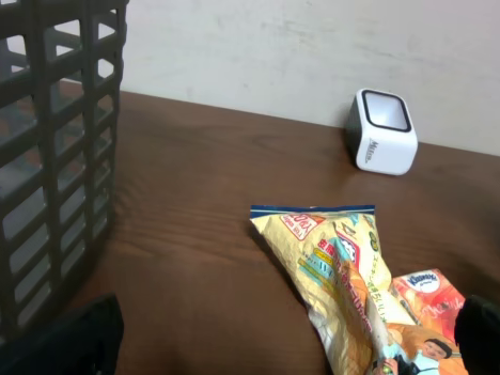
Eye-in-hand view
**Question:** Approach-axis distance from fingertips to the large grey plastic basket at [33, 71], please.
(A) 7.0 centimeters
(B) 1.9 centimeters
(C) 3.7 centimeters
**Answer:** A

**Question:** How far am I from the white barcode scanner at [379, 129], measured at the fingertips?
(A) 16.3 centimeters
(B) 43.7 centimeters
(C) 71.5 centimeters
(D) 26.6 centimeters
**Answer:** B

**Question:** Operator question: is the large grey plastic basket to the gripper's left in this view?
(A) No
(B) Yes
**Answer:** B

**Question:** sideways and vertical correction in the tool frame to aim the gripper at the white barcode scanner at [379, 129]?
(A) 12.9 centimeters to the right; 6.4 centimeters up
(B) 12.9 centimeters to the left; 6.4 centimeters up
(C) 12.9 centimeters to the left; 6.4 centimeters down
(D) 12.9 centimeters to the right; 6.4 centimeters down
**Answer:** D

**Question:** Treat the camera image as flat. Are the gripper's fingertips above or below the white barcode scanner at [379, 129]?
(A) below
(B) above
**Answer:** A

